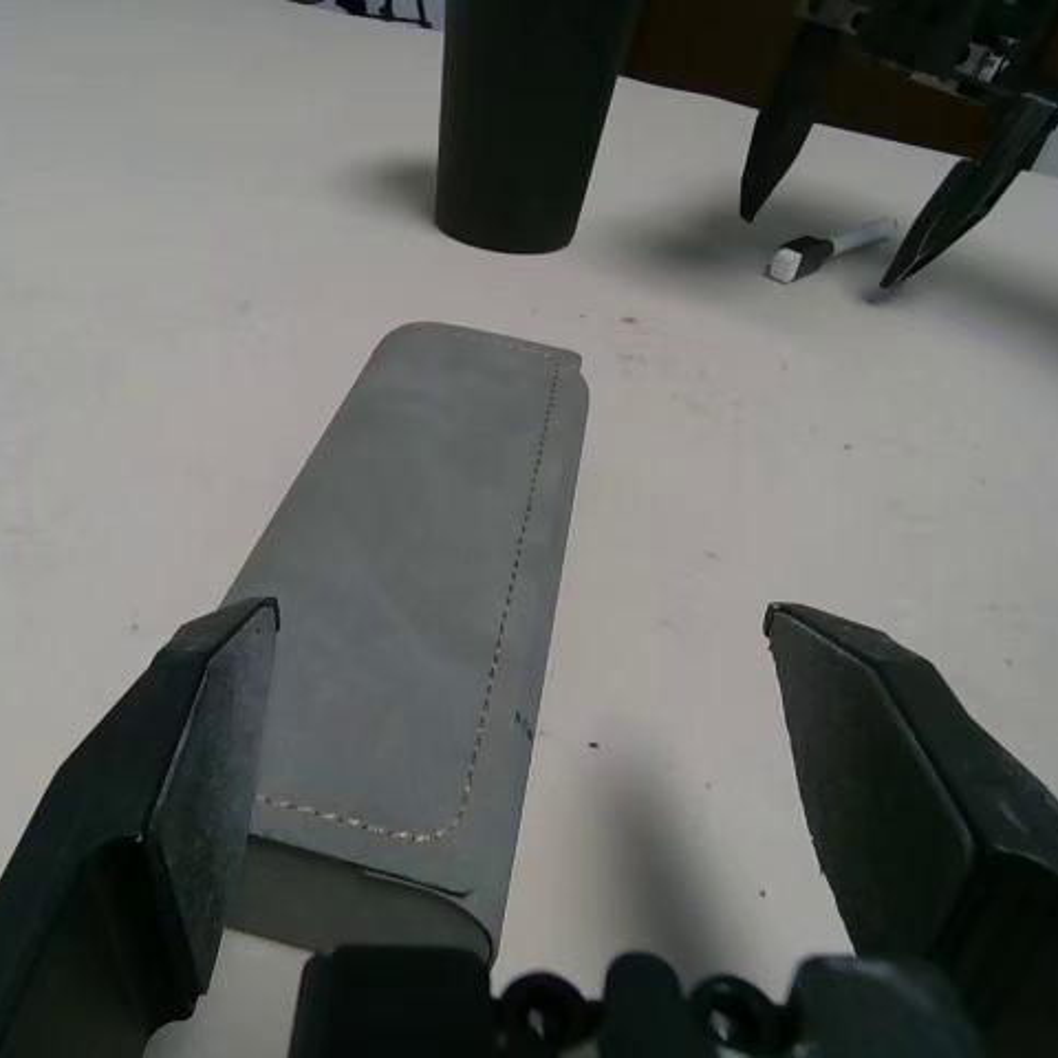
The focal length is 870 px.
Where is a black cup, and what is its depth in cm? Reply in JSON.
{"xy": [530, 65], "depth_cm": 30.0}
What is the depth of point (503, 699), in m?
0.137
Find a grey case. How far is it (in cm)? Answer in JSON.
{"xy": [411, 549], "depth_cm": 15.9}
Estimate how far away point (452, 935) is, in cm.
11.6
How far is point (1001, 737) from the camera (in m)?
0.174
